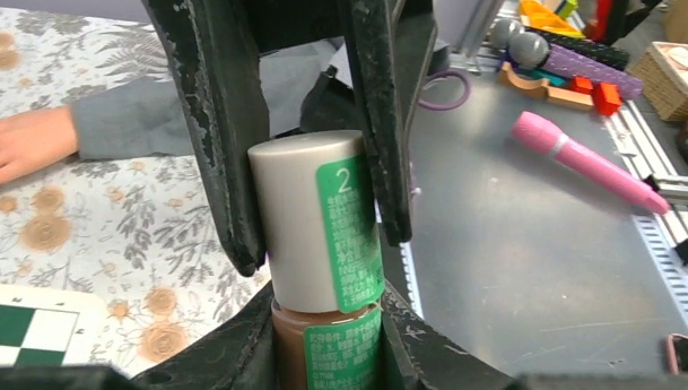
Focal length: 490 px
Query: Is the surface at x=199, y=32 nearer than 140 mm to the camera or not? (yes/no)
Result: yes
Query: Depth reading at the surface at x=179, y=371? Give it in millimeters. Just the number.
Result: 75
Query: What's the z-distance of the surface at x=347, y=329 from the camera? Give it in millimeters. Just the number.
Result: 95
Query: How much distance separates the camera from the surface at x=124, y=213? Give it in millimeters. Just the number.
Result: 513
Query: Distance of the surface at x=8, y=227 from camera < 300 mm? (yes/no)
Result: no
